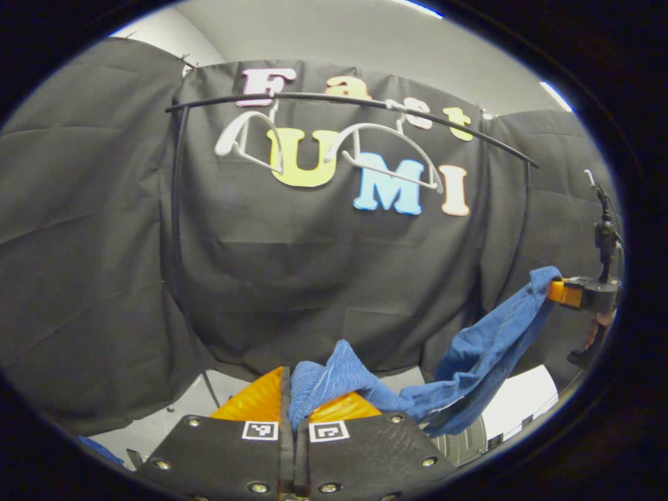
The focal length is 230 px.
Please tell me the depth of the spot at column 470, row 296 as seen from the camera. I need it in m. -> 1.240
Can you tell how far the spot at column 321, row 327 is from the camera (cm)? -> 107.0
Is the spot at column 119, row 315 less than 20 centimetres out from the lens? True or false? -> False
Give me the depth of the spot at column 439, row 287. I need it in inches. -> 46.8
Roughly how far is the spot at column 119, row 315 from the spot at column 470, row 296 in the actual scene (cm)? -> 185.2
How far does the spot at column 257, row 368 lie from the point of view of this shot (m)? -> 1.030
